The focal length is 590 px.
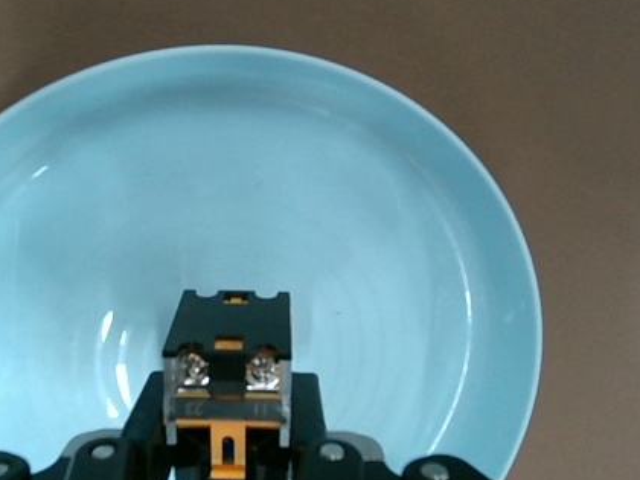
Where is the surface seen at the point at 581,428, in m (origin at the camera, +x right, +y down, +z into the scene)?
(0.090, 0.065, 0.216)

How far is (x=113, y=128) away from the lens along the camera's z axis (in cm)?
14.6

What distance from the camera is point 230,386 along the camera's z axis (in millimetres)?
123

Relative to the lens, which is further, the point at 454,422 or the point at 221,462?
the point at 454,422

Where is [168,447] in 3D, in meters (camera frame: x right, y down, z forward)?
(-0.035, 0.047, 0.135)

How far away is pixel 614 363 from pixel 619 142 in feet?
0.250

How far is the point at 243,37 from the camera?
0.154 m

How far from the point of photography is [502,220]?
0.165m

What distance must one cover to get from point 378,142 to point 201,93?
0.048 meters

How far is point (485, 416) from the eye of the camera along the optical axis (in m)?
0.189

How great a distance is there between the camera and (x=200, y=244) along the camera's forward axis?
16.2 centimetres

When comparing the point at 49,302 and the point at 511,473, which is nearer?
the point at 49,302

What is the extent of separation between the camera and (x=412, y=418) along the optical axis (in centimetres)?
19.3

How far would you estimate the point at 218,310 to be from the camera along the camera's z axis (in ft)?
0.455

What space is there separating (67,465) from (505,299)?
123 millimetres

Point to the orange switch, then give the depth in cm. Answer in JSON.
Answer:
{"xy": [227, 381], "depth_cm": 12.3}

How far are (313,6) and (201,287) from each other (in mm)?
83

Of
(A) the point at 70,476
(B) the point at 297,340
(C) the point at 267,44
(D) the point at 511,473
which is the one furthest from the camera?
(D) the point at 511,473
